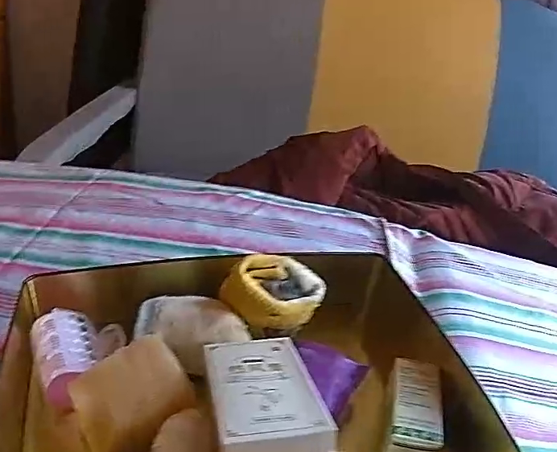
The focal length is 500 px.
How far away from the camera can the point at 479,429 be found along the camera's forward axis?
0.262 meters

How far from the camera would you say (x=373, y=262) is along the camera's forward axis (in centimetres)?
38.5

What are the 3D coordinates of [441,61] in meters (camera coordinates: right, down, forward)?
(0.345, -0.361, 0.979)

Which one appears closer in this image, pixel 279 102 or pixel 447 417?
pixel 447 417

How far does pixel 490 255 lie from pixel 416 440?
1.157 ft

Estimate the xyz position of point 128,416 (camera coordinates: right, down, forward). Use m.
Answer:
(-0.080, 0.100, 0.240)

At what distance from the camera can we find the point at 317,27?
985 mm

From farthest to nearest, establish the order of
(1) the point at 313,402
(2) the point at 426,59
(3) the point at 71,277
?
1. (2) the point at 426,59
2. (3) the point at 71,277
3. (1) the point at 313,402

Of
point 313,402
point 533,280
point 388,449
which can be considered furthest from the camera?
point 533,280

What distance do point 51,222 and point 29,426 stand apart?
0.892 ft

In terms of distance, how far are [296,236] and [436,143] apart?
25.20 inches

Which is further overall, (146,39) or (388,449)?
(146,39)

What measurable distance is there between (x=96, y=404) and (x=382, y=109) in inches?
35.45

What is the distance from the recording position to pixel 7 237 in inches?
17.77

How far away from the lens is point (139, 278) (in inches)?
13.62

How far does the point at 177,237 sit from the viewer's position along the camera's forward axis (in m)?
0.475

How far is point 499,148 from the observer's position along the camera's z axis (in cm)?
101.3

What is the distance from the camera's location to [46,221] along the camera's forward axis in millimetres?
483

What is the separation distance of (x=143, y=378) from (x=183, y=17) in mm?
929

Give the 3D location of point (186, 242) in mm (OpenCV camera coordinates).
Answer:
(-88, 15, 471)

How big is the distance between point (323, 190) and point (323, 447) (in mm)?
481

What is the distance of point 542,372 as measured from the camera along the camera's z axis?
37.6 cm

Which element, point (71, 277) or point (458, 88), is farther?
point (458, 88)
